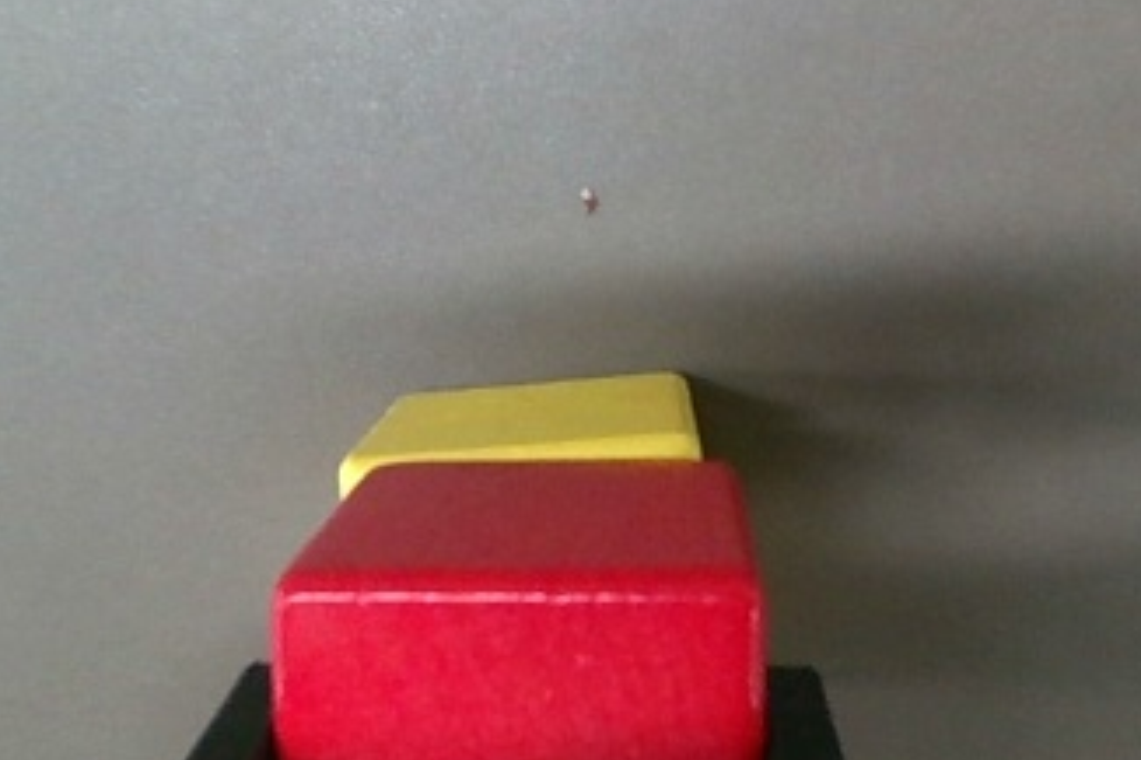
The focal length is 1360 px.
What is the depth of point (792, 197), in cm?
22.6
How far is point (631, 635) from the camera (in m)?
0.14
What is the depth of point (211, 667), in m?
0.23
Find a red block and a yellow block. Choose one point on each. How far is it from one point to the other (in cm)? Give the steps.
Red block: pixel (519, 646), depth ≈ 13.9 cm
Yellow block: pixel (628, 418), depth ≈ 20.1 cm
Offset in the image plane ≈ 1.9 cm
Depth offset = 20.1 - 13.9 = 6.2 cm
Distance = sqrt(offset in the image plane^2 + depth offset^2) = sqrt(1.9^2 + 6.2^2) = 6.5 cm
